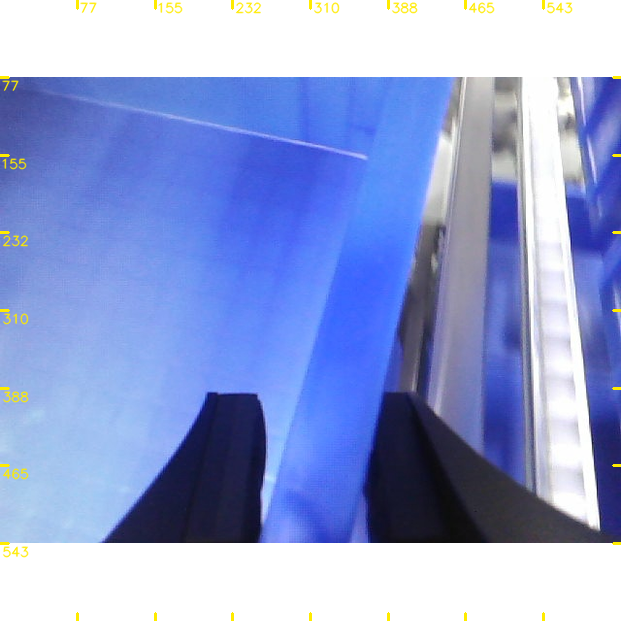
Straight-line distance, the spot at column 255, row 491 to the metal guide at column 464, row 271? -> Best guess: 335 millimetres.
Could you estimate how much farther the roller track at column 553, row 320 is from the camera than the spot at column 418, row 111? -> Depth difference is 228 millimetres.
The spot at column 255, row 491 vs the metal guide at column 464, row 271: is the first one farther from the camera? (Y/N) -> N
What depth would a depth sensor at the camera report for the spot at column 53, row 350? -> Approximately 257 millimetres.
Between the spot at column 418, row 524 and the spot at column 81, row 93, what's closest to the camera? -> The nearer one is the spot at column 418, row 524.
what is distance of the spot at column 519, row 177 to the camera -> About 510 millimetres.
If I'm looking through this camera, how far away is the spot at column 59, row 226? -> 288 millimetres.
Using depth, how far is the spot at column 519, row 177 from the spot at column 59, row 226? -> Around 443 millimetres, point to point.
